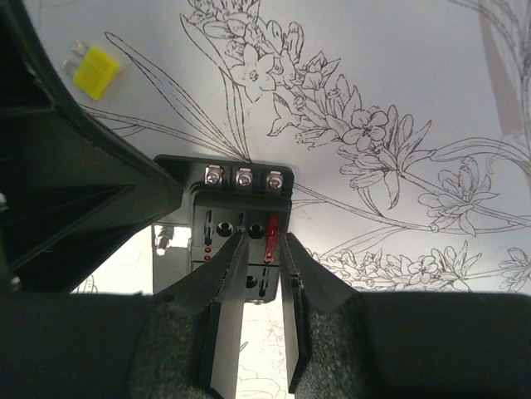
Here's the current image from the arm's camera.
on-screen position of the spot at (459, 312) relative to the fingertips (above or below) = below
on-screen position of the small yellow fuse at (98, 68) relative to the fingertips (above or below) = above
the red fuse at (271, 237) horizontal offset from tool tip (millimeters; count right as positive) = 7
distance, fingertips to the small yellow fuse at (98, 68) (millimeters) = 101
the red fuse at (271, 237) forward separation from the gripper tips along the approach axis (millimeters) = 6
